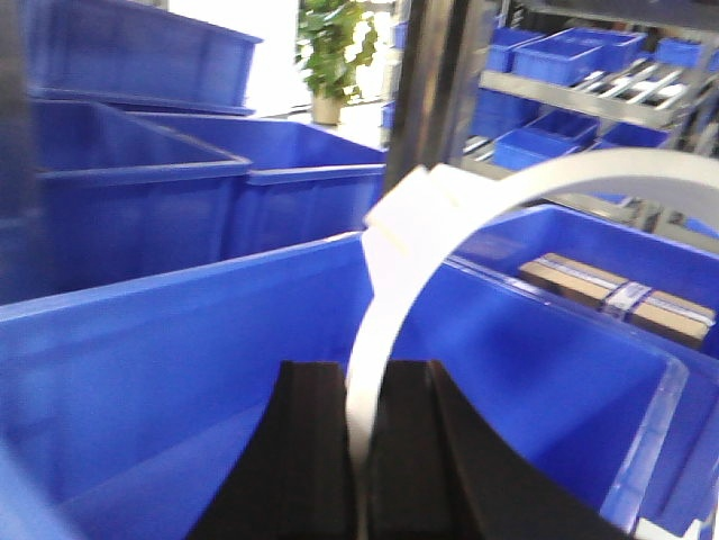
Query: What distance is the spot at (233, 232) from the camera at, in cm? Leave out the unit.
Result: 75.3
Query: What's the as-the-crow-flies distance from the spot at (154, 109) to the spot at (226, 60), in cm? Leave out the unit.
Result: 19.5
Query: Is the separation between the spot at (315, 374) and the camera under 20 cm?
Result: Yes
